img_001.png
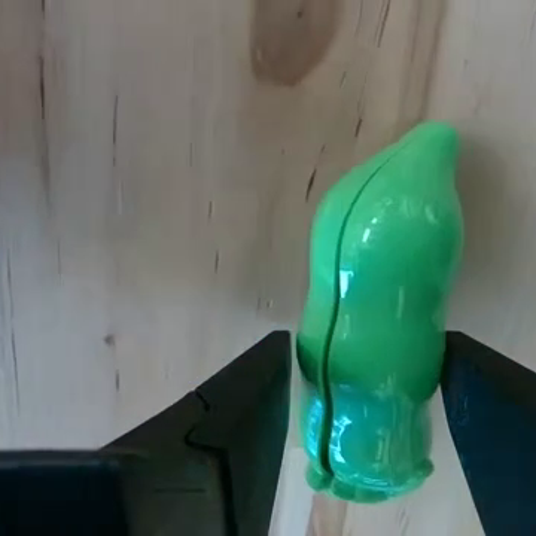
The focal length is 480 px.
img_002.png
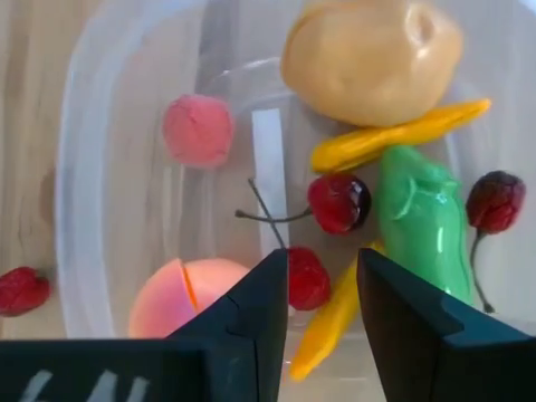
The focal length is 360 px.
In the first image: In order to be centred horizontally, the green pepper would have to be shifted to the left.
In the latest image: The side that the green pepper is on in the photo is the right.
